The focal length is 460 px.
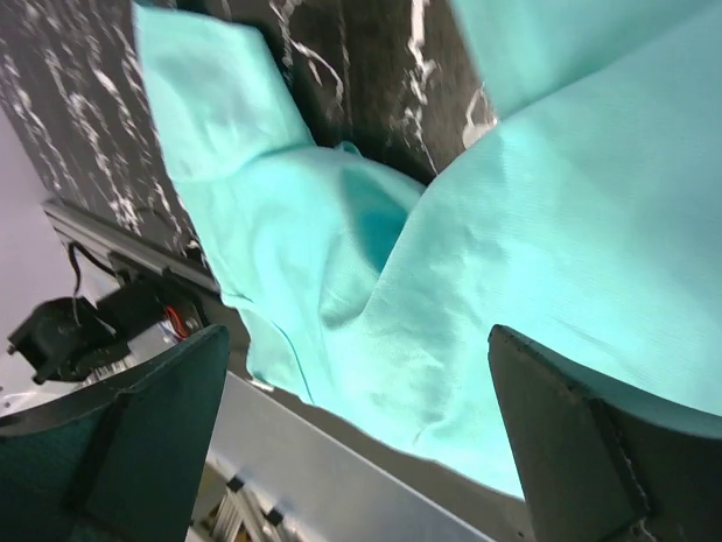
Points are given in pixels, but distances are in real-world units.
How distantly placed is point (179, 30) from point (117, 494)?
0.916ft

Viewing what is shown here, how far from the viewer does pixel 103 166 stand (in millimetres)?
486

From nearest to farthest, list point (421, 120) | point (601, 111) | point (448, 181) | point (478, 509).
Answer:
point (601, 111) < point (448, 181) < point (421, 120) < point (478, 509)

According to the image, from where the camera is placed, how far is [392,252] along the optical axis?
22.6 centimetres

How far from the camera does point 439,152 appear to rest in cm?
22.4

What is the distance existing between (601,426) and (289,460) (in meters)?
0.603

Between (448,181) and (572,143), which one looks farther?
(448,181)

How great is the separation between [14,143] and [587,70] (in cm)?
75.4

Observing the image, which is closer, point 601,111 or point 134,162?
point 601,111

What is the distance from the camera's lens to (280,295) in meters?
0.373

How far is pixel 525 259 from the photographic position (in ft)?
0.650

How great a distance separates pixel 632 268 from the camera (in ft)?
0.583

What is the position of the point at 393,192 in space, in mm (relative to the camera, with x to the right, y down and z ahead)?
(17, -41, 239)

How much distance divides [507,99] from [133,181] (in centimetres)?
40.0

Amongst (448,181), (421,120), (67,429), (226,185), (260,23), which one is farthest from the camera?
(226,185)

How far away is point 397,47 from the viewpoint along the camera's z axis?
209 millimetres

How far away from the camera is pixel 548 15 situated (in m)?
0.164

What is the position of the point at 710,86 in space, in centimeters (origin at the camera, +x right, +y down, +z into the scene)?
(11.2, -5.9, 14.5)

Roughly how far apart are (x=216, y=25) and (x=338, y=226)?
0.452ft

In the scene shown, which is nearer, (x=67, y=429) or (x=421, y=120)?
(x=67, y=429)

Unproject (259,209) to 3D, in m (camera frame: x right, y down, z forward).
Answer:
(-0.071, -0.043, 0.320)

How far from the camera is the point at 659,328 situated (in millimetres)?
182

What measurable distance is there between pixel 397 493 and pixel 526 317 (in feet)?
1.060
